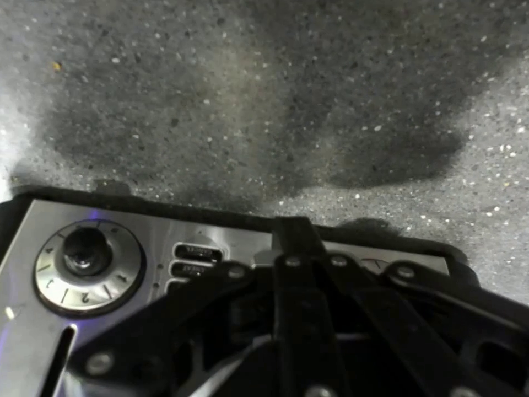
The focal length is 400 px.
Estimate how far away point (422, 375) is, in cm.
7.4
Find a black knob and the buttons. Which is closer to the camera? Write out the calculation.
Black knob: pixel (87, 250), depth ≈ 17.4 cm
Buttons: pixel (197, 253), depth ≈ 20.7 cm
Comparison: 17.4 < 20.7
Closer to the camera: black knob
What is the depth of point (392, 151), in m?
0.184
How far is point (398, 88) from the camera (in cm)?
15.8
